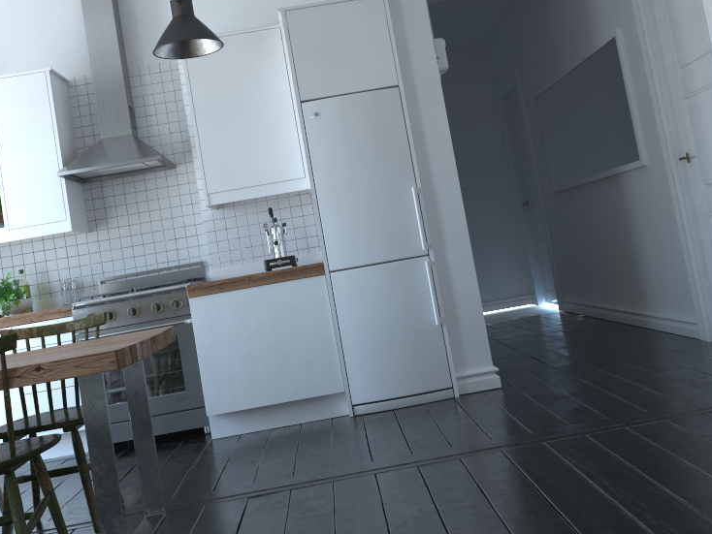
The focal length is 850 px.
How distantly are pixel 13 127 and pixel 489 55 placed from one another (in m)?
5.92

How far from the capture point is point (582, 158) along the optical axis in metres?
6.99

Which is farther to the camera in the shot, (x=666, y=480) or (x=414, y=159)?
(x=414, y=159)

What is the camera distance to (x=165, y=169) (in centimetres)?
565

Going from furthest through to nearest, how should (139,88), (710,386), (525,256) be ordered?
(525,256), (139,88), (710,386)

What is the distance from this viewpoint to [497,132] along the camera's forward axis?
981cm

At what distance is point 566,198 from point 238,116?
3694mm

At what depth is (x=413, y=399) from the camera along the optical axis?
488 centimetres

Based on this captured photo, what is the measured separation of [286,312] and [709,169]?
2.59 metres

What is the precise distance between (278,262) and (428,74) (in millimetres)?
1427

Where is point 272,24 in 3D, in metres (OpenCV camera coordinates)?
(-0.56, -1.61, 5.55)

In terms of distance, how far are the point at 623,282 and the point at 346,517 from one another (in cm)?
426

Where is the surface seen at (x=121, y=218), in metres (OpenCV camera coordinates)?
(-1.56, -0.32, 5.66)

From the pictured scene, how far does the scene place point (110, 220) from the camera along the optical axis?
566 cm

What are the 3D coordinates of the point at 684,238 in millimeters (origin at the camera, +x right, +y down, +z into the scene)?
(2037, -178, 5315)

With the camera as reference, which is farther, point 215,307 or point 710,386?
point 215,307

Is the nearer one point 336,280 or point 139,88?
point 336,280

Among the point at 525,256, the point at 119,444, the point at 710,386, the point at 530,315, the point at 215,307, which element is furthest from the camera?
the point at 525,256

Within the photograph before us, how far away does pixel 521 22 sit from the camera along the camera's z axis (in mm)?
8067

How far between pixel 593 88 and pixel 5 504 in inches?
194

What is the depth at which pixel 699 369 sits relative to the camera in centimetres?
449

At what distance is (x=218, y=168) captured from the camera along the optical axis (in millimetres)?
5164

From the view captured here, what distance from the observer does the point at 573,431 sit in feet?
12.0
